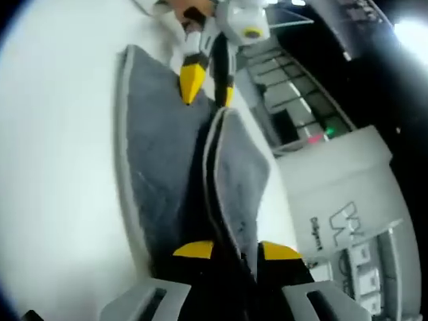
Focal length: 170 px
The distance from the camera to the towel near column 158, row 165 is 5.2 inches.
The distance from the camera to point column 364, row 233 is 60.8 inches.
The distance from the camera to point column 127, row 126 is 4.6 inches.
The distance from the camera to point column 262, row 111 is 85.2 inches.
